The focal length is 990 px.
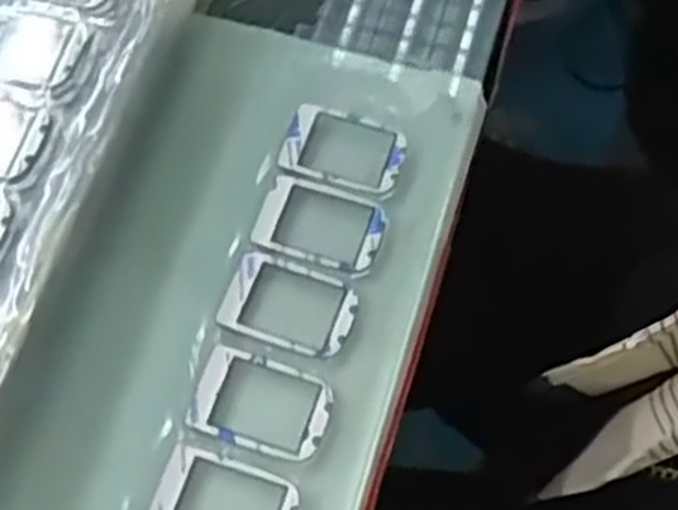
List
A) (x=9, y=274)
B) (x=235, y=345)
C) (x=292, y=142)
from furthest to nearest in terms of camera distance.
1. (x=292, y=142)
2. (x=235, y=345)
3. (x=9, y=274)

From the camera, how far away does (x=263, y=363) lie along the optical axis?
381 millimetres

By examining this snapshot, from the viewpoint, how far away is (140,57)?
39.4 cm

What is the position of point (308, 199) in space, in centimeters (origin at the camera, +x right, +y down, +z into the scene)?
(-1.3, -2.3, 41.9)

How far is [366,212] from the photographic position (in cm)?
41.7

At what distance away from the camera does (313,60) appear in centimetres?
46.7

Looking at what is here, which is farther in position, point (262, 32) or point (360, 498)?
point (262, 32)

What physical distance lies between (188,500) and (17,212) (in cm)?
12.0

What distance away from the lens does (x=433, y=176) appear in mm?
433

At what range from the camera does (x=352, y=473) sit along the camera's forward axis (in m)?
0.368

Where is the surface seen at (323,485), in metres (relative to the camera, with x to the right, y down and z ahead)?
(-0.006, 0.085, 0.362)

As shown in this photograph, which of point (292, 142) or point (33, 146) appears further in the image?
point (292, 142)

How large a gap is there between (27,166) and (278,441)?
13.7cm

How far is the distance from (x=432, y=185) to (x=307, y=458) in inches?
5.30

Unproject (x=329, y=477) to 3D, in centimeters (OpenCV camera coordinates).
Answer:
(-0.3, 8.3, 36.4)

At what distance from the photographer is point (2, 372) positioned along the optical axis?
0.336 metres

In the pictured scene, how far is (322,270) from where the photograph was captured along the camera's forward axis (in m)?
0.402

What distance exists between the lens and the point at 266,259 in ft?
1.321

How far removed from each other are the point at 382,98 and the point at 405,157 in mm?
44

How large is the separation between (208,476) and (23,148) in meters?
0.139

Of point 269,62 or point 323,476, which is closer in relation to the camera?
point 323,476

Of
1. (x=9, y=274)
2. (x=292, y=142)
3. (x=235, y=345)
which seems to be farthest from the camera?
(x=292, y=142)

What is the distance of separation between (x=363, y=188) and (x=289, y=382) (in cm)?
9.4
